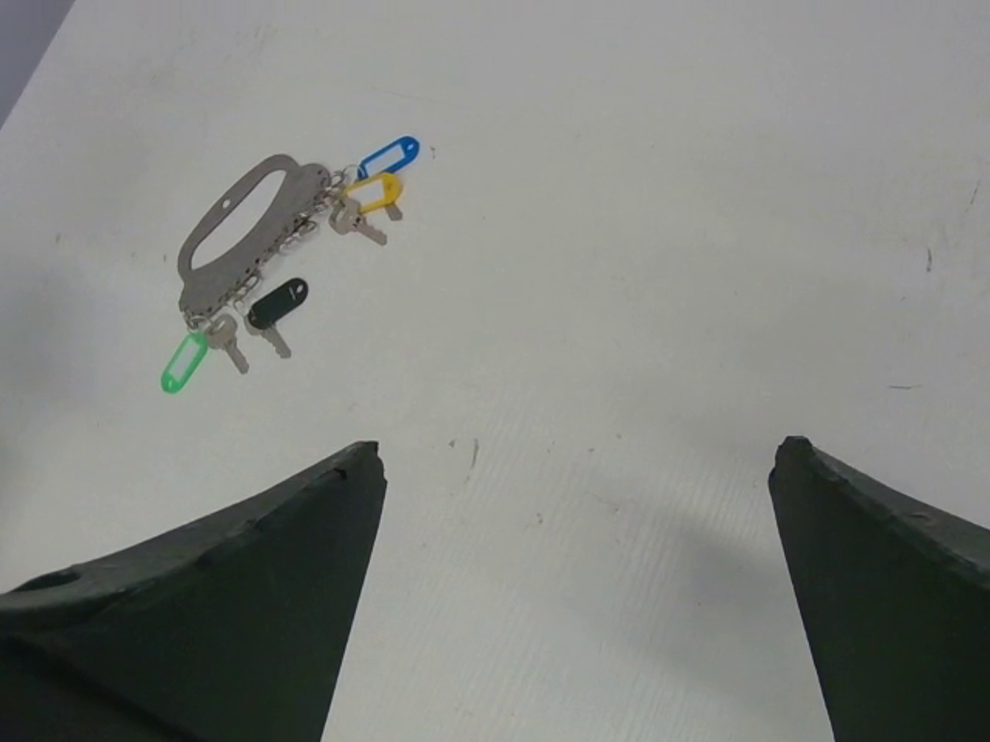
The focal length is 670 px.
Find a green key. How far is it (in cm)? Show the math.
Position in the image: (192, 348)
Opposite edges: (165, 391), (203, 332)
Size in the image = √((203 - 165)² + (391 - 332)²) = 70 px
Physical size ≈ 5.0 cm
Distance from the camera = focal length × physical size / size in the image = 670 × 5.0 / 70 = 47.9 cm
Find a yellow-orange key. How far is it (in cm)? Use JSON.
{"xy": [378, 189], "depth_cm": 46.6}
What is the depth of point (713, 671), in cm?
32.1
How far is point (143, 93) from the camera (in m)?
0.581
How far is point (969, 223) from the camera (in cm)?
33.8
